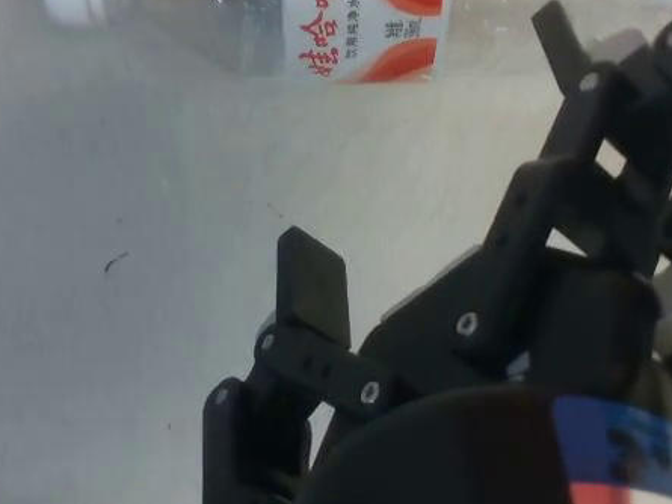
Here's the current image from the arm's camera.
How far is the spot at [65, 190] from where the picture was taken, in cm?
Around 38.5 cm.
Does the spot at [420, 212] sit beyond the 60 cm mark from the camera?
No.
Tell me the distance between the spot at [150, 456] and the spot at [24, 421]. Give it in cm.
Around 7.2 cm.
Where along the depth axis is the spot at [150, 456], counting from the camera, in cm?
Around 51.8 cm.
